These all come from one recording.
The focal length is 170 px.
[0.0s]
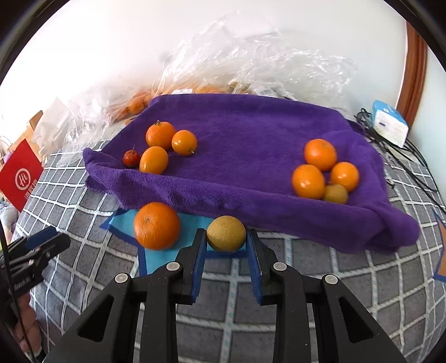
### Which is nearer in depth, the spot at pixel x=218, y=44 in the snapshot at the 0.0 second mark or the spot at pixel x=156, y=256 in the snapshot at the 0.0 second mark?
the spot at pixel x=156, y=256 in the snapshot at the 0.0 second mark

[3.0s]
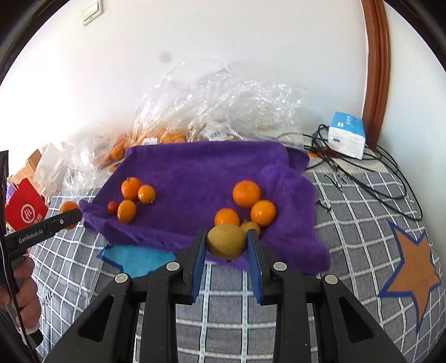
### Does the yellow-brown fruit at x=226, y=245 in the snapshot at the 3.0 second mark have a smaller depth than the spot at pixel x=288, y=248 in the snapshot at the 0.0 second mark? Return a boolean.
true

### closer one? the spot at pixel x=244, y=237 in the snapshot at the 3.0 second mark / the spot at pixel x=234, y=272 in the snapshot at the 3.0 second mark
the spot at pixel x=244, y=237 in the snapshot at the 3.0 second mark

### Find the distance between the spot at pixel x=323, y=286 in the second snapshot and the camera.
roughly 2.4 inches

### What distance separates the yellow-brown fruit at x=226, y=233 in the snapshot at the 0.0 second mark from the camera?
roughly 4.2 inches

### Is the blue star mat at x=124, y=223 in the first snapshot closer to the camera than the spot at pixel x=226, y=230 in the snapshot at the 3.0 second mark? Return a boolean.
false

